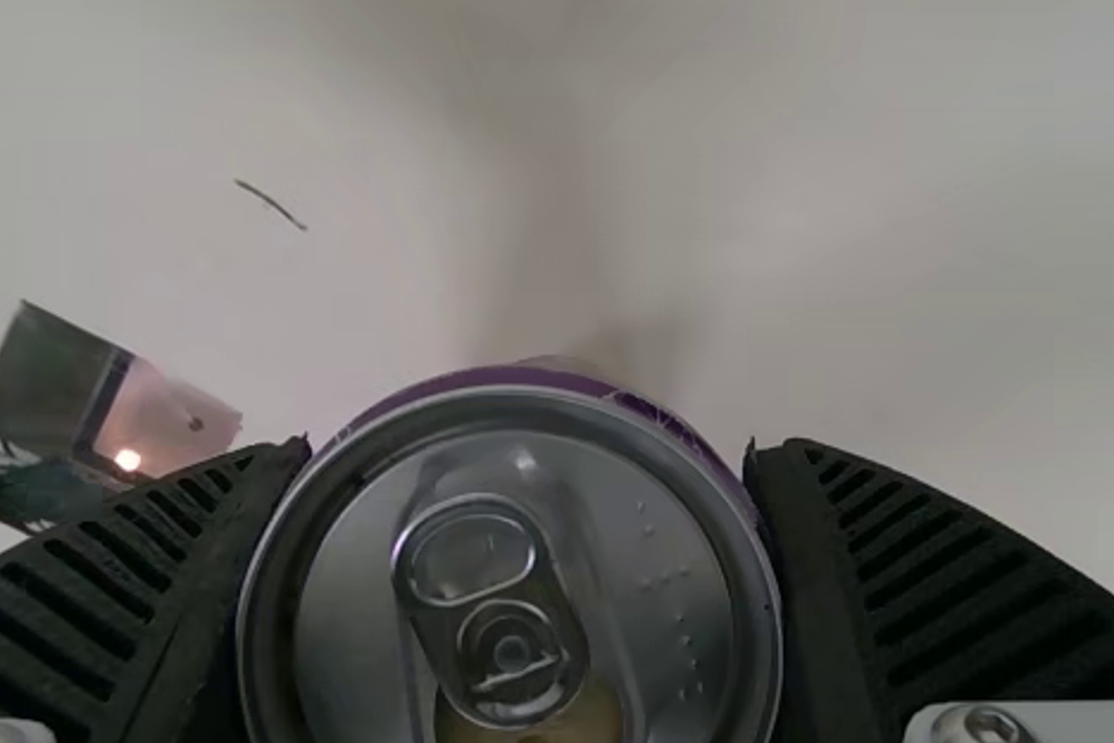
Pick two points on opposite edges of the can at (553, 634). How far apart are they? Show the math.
Physical size ≈ 5.4 cm
Edge pixels: (247, 711), (771, 580)
Size in pixels = sqrt((771 - 247)^2 + (711 - 580)^2) = 540 px
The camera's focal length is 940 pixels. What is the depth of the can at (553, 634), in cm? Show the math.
Depth = focal length * physical size / size in pixels = 940 * 5.4 / 540 = 9.4 cm
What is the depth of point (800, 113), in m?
0.254
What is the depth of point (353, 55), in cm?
25.3
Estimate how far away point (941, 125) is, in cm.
25.5
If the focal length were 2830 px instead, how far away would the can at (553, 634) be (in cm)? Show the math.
Depth = focal length * physical size / size in pixels = 2830 * 5.4 / 540 = 28.3 cm
